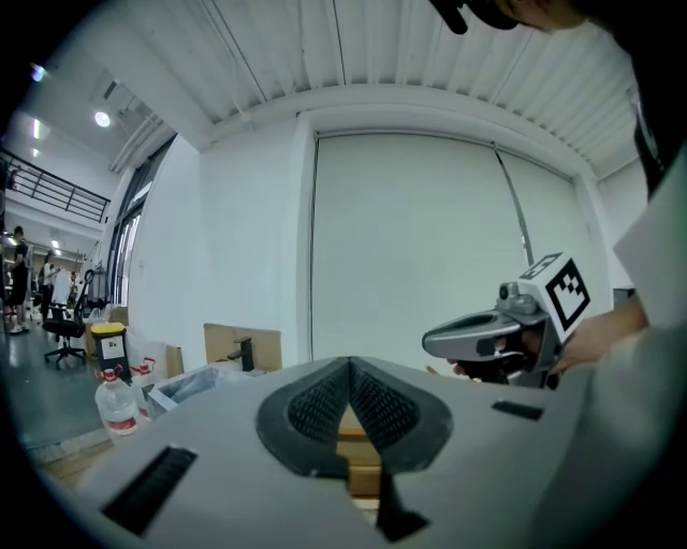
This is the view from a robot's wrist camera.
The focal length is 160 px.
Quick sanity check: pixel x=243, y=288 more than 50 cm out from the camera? yes
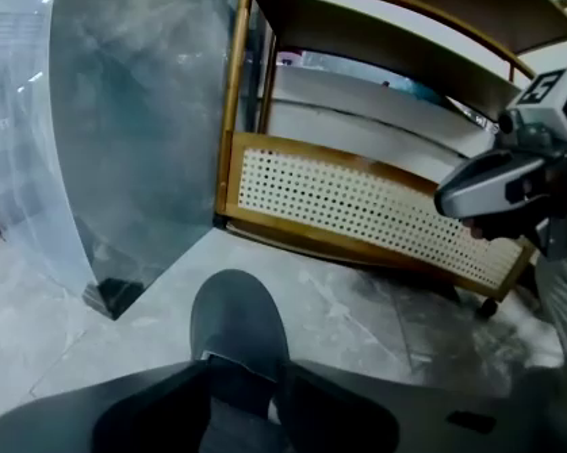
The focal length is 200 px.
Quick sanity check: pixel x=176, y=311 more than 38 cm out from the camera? no
